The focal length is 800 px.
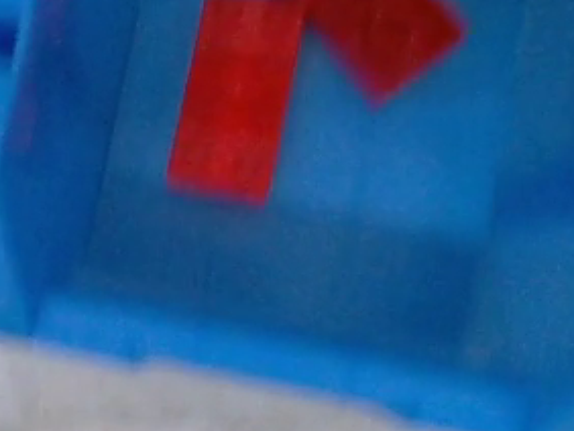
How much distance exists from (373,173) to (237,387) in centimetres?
8.3

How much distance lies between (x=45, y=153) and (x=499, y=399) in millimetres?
128

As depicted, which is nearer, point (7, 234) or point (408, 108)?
point (7, 234)

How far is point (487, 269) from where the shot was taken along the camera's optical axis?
0.264 meters

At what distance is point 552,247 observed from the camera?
0.226 metres

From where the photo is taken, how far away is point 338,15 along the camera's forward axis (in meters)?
0.251

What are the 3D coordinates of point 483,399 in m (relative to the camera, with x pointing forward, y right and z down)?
(0.210, 0.048, 0.046)

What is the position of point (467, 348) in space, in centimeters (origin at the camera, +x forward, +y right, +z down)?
(26.5, 5.5, 4.2)

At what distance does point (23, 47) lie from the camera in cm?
15.5

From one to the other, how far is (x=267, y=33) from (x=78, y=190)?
0.251ft

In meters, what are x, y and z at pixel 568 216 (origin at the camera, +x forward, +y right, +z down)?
(0.220, 0.072, 0.000)

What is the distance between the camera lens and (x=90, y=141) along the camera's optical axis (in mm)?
233

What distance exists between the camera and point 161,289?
261mm

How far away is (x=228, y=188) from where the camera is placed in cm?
24.6

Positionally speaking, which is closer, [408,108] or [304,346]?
[304,346]

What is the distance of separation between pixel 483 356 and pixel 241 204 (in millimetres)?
87

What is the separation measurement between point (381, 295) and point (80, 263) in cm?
9.8

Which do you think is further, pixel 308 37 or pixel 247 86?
pixel 308 37

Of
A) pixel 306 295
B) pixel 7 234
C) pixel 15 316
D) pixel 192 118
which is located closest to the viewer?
pixel 7 234

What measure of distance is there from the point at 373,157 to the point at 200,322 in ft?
0.300

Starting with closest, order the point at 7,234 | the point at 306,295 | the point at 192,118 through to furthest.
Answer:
the point at 7,234 → the point at 192,118 → the point at 306,295

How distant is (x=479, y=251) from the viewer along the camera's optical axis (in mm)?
270

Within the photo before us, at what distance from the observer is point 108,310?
0.671 ft
